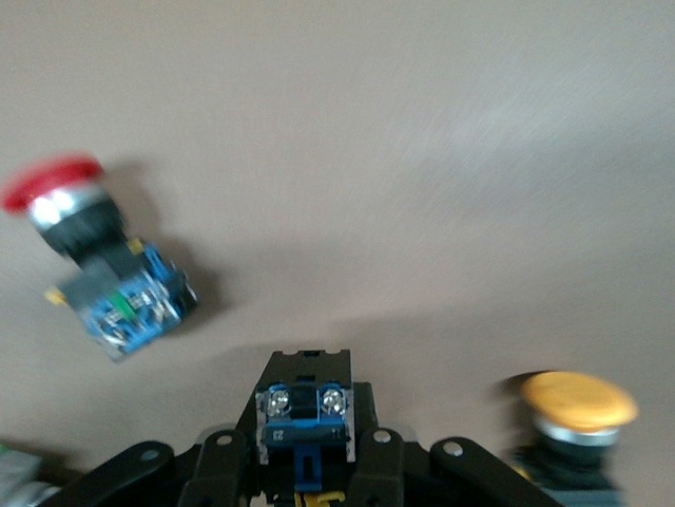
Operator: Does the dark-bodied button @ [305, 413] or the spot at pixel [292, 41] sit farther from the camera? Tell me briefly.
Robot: Probably the spot at pixel [292, 41].
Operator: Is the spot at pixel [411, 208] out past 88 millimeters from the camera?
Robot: yep
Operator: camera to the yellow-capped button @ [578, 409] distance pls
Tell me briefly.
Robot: Approximately 164 millimeters.
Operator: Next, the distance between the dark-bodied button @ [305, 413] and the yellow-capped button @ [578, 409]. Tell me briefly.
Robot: approx 117 millimeters
